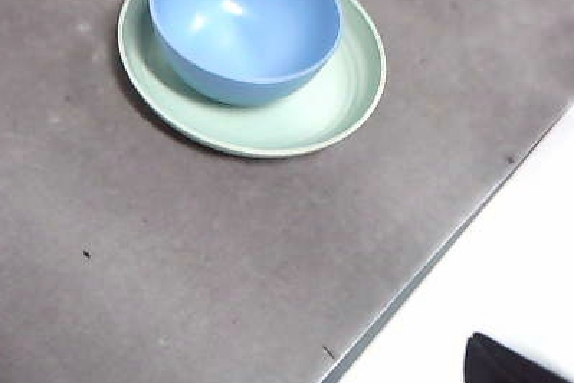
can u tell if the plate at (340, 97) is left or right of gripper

Pretty sure it's right.

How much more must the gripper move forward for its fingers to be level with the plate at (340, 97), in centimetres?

Something like 38.8 cm.

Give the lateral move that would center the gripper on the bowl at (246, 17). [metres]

About 0.012 m to the right, I think.

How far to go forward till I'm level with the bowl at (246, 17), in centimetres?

Approximately 42.1 cm.

